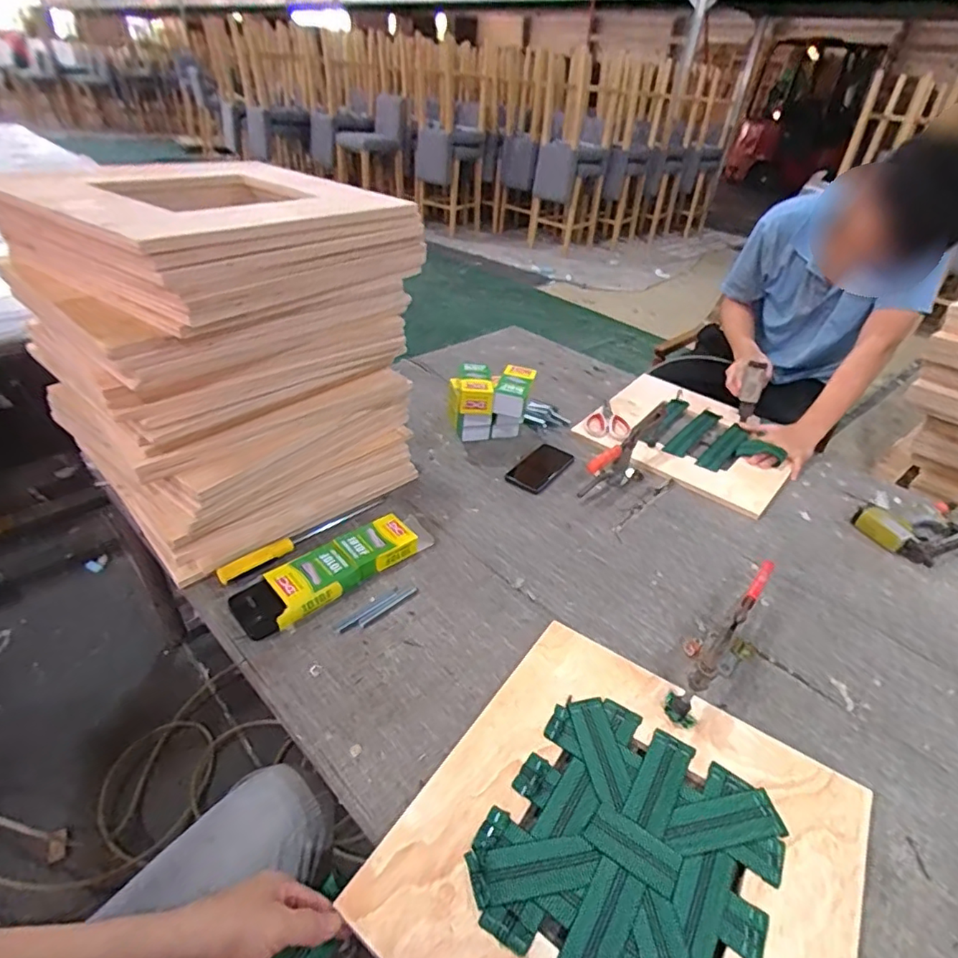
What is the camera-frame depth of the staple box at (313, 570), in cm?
83.6
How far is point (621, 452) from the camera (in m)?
1.069
